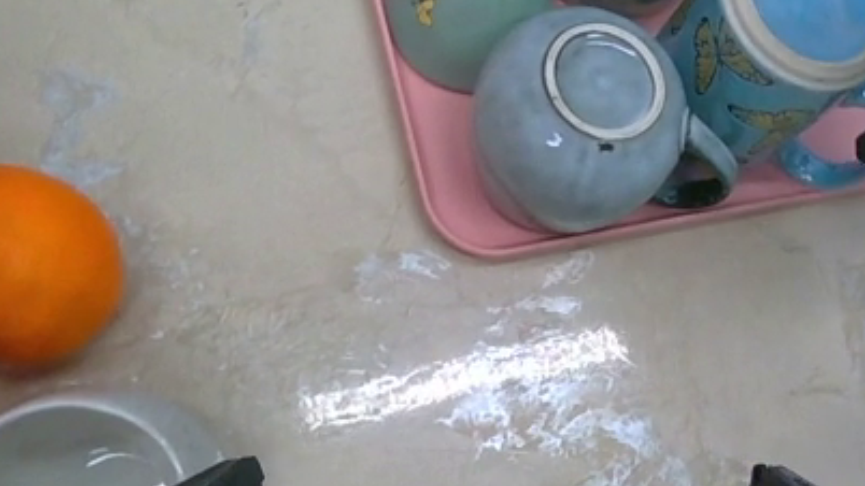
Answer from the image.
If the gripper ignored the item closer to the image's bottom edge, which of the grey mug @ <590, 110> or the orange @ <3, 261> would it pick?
the grey mug
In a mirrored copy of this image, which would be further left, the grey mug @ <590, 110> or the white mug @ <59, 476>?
the grey mug
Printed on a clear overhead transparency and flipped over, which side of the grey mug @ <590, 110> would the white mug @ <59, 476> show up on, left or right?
right
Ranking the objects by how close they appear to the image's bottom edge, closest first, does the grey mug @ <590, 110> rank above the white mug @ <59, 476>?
no
